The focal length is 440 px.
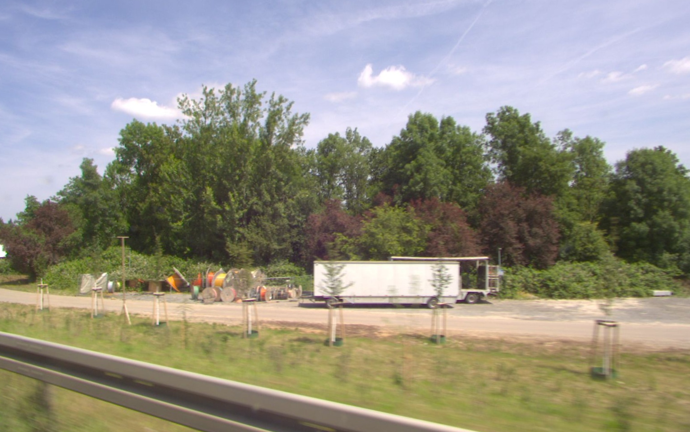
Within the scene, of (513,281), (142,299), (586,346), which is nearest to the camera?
(586,346)

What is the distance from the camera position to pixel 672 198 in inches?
1605

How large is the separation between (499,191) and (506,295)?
408 inches

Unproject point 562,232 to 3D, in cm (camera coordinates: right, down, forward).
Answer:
(2200, 167, 4608)

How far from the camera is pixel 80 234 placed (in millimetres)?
49094

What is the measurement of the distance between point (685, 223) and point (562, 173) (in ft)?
38.1

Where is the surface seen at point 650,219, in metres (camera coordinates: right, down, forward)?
(27.58, 0.33, 41.65)

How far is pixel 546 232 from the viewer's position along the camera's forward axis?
3970 centimetres

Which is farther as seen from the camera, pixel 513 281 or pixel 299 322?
pixel 513 281

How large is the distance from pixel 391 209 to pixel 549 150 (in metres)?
17.1

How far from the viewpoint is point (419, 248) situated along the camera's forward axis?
38.6 m

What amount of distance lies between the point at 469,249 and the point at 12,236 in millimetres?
47573

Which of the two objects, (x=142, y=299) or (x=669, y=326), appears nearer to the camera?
(x=669, y=326)

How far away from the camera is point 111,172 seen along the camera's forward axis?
65612mm

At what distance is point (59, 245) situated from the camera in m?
49.7

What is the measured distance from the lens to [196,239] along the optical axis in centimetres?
4721

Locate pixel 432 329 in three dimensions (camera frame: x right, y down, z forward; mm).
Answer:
(4418, 5514, 22327)

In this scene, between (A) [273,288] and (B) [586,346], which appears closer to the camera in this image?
(B) [586,346]

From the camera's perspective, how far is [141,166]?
61521 mm

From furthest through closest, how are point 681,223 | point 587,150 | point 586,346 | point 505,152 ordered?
point 505,152, point 587,150, point 681,223, point 586,346

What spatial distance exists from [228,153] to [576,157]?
3304 centimetres

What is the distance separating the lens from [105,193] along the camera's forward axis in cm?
5115

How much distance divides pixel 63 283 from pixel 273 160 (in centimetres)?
2467
